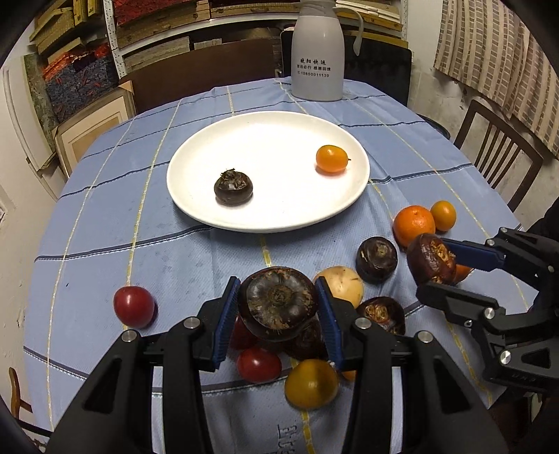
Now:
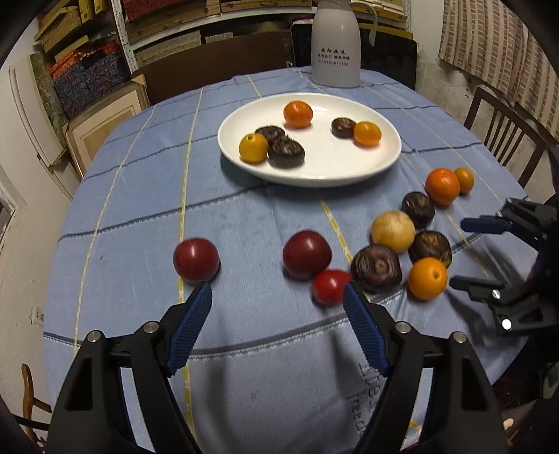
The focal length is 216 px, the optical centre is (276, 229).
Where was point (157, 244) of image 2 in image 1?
[109, 279]
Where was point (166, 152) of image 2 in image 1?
[130, 175]
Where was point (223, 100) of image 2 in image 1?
[195, 116]
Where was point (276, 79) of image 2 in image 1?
[255, 91]
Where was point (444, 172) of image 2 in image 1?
[417, 211]
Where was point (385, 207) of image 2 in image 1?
[338, 255]
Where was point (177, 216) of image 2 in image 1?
[128, 252]
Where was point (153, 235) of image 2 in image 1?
[107, 269]
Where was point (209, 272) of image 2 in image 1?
[143, 320]
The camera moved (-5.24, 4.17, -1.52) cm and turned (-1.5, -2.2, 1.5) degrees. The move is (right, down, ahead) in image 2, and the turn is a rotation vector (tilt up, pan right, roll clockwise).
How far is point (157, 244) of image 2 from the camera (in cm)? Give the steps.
In image 1: (109, 279)
Lens distortion: too large to triangulate
Estimated depth ≈ 21.3 cm
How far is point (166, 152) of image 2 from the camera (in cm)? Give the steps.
In image 1: (130, 175)
Lens distortion: too large to triangulate
Estimated depth ≈ 33.0 cm
